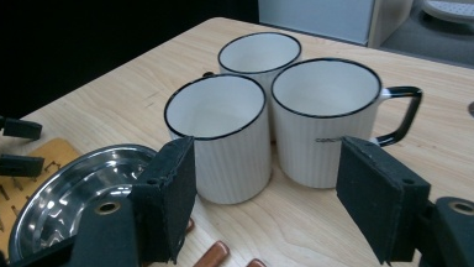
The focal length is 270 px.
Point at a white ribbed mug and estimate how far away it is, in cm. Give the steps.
Location: (215, 111)
Edges: (212, 76), (224, 202)
Size in pixels = √((224 − 212)² + (202 − 76)²) = 127 px
Actual size ≈ 12.0 cm
Depth = focal length × actual size / size in pixels = 270 × 12.0 / 127 = 25.5 cm
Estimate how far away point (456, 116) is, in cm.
30.3
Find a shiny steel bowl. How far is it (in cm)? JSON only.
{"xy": [99, 176], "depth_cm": 27.7}
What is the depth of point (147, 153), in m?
0.266
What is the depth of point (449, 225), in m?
0.058
